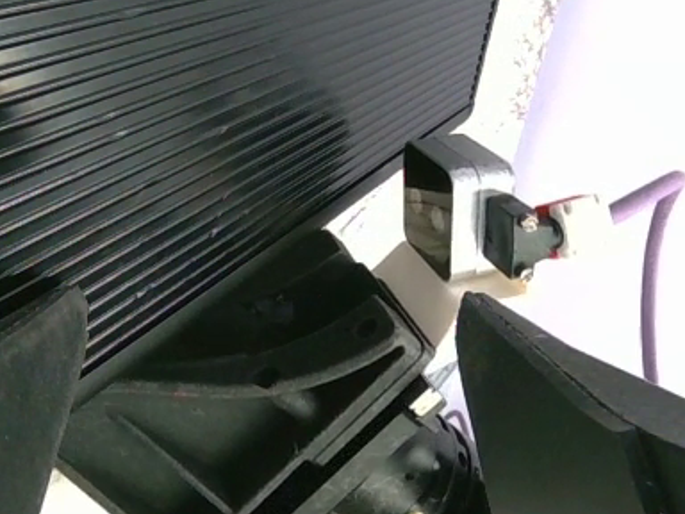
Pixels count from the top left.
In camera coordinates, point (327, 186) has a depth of 0.243 meters.
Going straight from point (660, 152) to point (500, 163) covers 0.581 meters.
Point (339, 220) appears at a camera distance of 0.431 meters.
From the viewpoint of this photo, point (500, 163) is 0.233 meters away.
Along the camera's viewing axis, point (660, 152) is 0.738 meters out.
